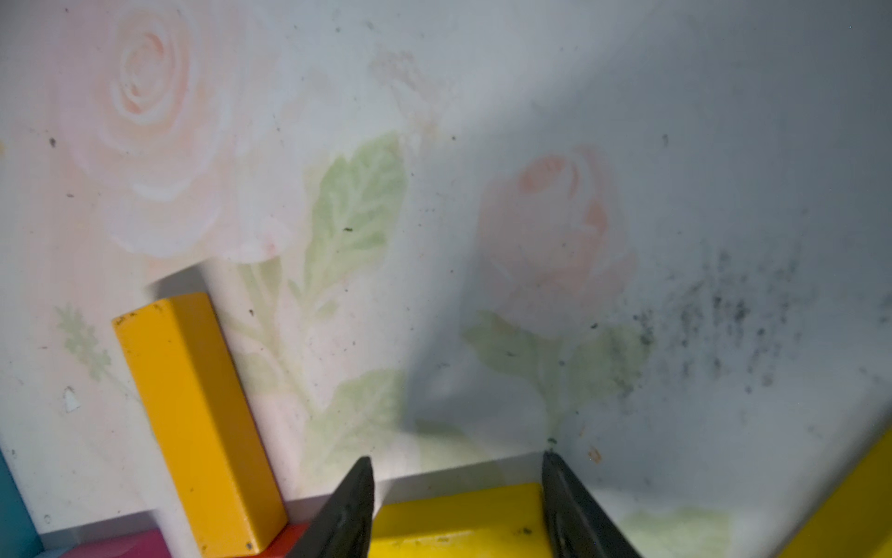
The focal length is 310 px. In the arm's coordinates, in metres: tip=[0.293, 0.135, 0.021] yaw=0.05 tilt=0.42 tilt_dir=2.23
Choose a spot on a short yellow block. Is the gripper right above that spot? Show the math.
Short yellow block: at (458, 514)
Going straight down, the gripper lands at: (467, 446)
Offset right in the picture ≈ -0.001 m
Offset up in the picture ≈ -0.017 m
Picture right, in the arm's axes = (cos(yaw), sin(yaw)) = (cos(0.05), sin(0.05)) = (0.999, 0.050)
Picture up, in the arm's axes = (-sin(yaw), cos(yaw)) = (-0.050, 0.999)
Move = offset right × picture right + offset up × picture up = -0.001 × (0.999, 0.050) + (-0.017) × (-0.050, 0.999) = (0.000, -0.017) m
New position = tip + move = (0.293, 0.135) + (0.000, -0.017) = (0.293, 0.118) m
Length of the move = √(0.000² + (-0.017)²) = 0.017 m
Lined up (within 0.02 m)? 0.017 < 0.02, so yes
